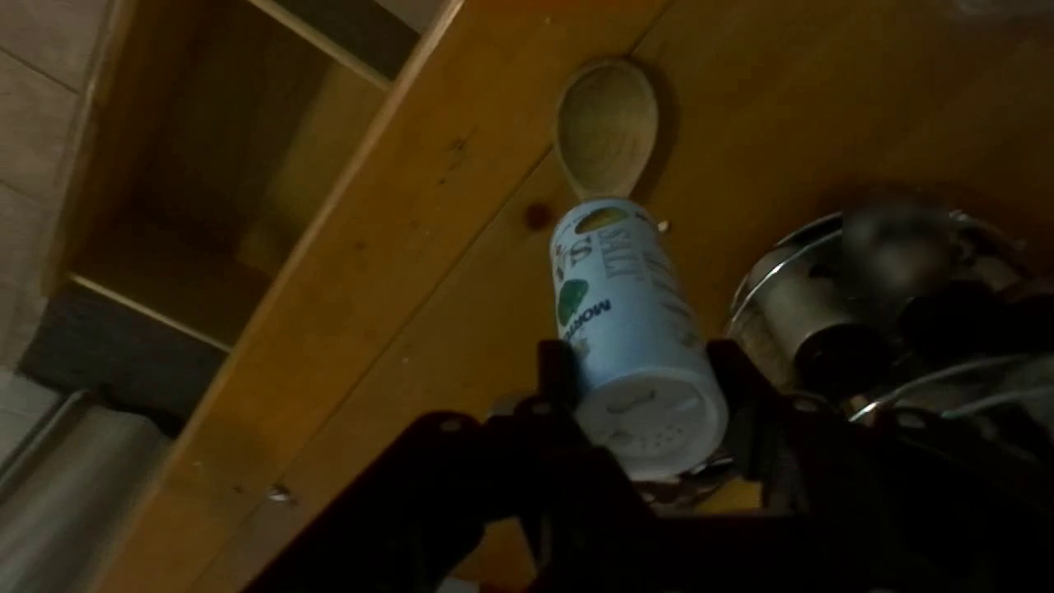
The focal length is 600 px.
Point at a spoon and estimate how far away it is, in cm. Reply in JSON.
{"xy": [608, 128], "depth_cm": 33.2}
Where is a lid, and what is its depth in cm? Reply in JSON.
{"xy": [655, 424], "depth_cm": 15.0}
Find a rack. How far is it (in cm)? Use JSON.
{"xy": [774, 268], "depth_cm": 36.0}
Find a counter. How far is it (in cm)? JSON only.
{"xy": [387, 363], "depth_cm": 45.1}
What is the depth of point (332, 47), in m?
0.432
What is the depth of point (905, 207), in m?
0.327
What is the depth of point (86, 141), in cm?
47.4
